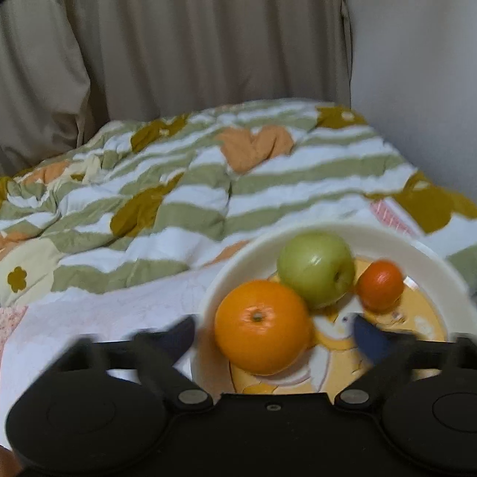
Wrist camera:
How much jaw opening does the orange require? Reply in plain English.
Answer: It measures about 5.7 cm.
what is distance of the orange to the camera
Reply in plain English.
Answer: The camera is 14.9 cm from the orange.
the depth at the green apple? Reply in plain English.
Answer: 17.4 cm or so.
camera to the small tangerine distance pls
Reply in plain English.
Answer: The depth is 18.0 cm.
